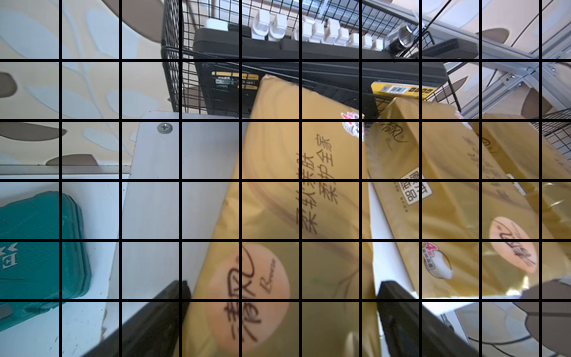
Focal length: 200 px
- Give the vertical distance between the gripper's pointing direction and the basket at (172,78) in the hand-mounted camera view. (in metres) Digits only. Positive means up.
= +0.083
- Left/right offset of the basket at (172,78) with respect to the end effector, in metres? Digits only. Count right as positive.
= -0.096
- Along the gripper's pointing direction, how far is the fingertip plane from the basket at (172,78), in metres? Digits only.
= 0.127
